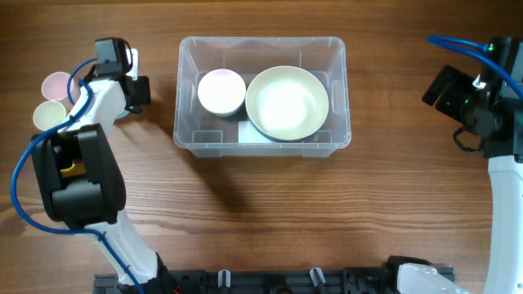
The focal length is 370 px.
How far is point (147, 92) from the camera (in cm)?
86.1
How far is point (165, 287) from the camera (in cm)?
71.2
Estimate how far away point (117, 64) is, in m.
0.726
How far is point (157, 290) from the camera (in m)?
0.689
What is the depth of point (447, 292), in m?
0.514
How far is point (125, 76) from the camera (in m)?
0.691
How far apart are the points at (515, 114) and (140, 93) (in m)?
0.722
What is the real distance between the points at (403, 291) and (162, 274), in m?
0.439
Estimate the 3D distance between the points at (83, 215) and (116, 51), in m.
0.363
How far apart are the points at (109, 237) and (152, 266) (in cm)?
14.4
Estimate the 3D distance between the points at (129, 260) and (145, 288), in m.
0.093
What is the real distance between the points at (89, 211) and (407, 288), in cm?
52.9
